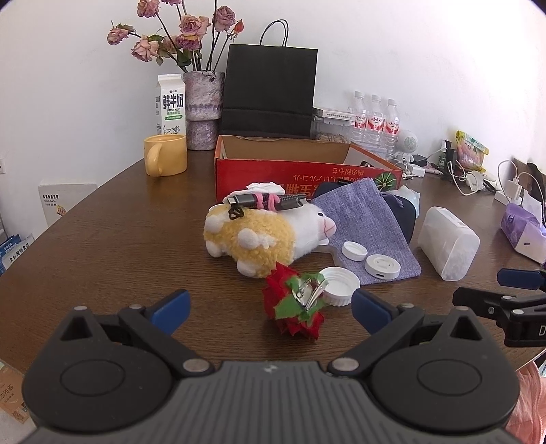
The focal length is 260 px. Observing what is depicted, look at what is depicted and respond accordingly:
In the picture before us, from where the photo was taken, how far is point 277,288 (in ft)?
0.599

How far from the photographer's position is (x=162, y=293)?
0.714 ft

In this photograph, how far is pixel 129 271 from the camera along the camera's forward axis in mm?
237

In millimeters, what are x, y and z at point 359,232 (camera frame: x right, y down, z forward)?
(109, 5, 305)

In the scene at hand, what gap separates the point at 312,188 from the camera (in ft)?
1.329

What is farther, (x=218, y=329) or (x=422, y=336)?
(x=218, y=329)

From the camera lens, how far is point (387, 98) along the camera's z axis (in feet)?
2.421

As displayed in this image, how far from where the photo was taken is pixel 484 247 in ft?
1.109

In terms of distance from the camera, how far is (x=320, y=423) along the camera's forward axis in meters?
0.039

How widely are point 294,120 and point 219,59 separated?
321mm

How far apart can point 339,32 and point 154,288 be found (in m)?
0.879

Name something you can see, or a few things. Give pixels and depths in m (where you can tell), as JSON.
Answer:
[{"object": "purple cloth pouch", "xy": [362, 222], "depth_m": 0.305}, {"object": "black paper bag", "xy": [270, 89], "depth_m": 0.644}, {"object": "white bottle cap", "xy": [338, 285], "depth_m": 0.227}, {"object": "yellow mug", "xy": [166, 154], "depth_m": 0.477}, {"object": "bundled cable", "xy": [266, 202]}, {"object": "milk carton", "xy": [171, 102], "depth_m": 0.596}]

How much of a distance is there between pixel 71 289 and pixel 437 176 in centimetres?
100.3

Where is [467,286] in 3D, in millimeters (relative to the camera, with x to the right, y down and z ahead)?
(250, 74, 248)

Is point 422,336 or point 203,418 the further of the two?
point 422,336

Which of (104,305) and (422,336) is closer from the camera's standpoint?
(422,336)

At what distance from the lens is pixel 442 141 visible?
79.3cm

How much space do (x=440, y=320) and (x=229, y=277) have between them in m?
0.201
